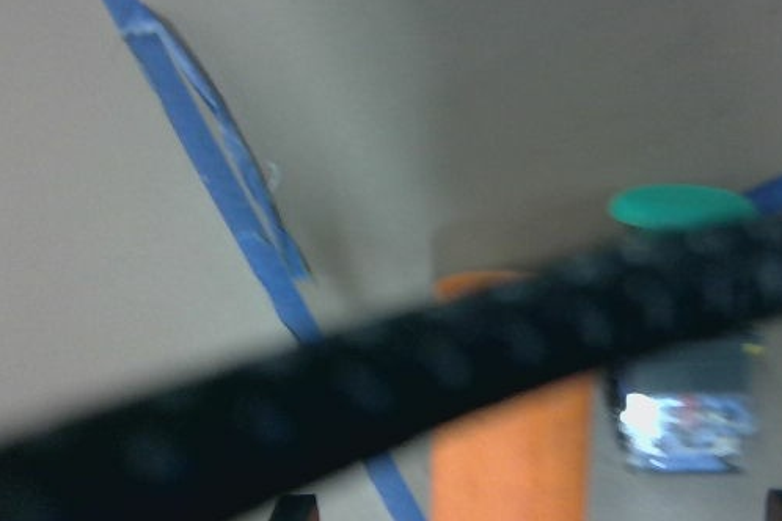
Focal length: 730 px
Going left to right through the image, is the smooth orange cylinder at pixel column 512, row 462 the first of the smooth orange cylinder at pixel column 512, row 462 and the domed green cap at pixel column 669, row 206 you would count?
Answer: yes
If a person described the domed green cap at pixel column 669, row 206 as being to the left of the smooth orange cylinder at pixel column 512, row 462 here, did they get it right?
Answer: no
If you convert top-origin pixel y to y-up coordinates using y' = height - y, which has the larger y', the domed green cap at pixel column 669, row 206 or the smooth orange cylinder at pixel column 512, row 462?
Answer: the domed green cap
